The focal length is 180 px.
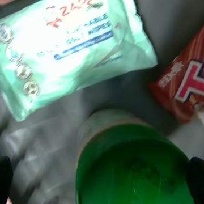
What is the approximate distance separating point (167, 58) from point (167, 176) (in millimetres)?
110

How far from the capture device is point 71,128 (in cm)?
18.1

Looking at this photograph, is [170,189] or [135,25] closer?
[170,189]

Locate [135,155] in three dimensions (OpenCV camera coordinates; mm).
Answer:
(15, 25, 86)

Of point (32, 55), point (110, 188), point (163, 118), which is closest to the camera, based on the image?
point (110, 188)

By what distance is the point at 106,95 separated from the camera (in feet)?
0.57

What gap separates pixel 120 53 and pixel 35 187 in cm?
16.2

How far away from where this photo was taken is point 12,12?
0.14 meters

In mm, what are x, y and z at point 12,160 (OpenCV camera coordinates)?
(-93, 60, 186)

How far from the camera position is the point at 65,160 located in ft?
0.62

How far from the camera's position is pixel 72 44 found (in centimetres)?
13.8

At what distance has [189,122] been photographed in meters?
0.16

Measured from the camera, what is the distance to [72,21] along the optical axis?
0.440 feet

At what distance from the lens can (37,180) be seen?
0.19 metres

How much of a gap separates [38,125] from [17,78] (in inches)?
2.11

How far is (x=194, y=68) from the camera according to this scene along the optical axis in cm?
15.3

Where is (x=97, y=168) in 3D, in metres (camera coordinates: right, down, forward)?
(-0.002, 0.031, 0.085)

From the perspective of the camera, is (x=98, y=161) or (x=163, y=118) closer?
(x=98, y=161)

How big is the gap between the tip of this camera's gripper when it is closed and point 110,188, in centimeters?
1.5

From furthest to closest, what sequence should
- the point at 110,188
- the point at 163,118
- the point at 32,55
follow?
the point at 163,118
the point at 32,55
the point at 110,188

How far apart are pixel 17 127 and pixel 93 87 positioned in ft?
0.28

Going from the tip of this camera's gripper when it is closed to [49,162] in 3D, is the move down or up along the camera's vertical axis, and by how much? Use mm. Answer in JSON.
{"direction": "down", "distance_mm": 28}

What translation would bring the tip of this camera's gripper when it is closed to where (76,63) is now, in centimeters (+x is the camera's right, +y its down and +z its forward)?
(-1.7, -6.4, 4.7)

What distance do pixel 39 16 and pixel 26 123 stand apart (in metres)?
0.10

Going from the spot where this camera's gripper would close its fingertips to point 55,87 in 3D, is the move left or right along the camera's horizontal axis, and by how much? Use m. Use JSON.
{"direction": "left", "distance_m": 0.034}

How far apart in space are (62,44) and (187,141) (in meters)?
0.15

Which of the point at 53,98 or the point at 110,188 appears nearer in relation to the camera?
the point at 110,188
